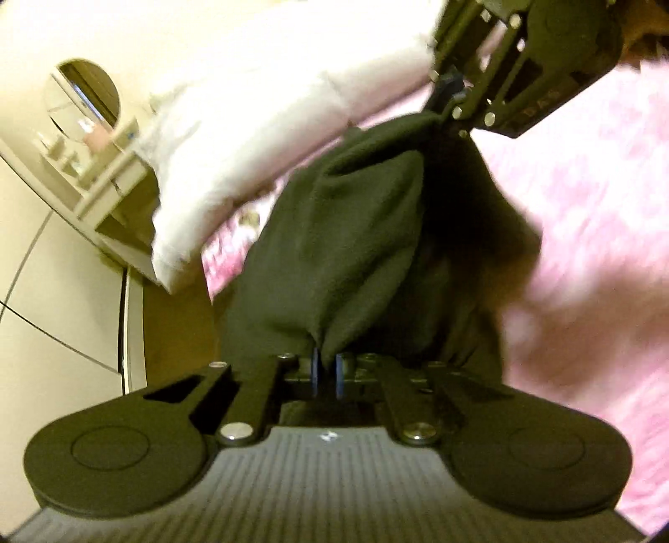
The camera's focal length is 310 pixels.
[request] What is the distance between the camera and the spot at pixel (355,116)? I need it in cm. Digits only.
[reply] 57.0
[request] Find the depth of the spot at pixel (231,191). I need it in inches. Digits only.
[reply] 21.8
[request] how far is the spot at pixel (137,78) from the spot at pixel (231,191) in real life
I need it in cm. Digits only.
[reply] 131.1
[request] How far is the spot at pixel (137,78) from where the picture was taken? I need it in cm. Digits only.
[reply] 114.1
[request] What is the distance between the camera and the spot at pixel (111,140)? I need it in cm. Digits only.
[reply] 115.5
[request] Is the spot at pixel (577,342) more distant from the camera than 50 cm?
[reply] No.
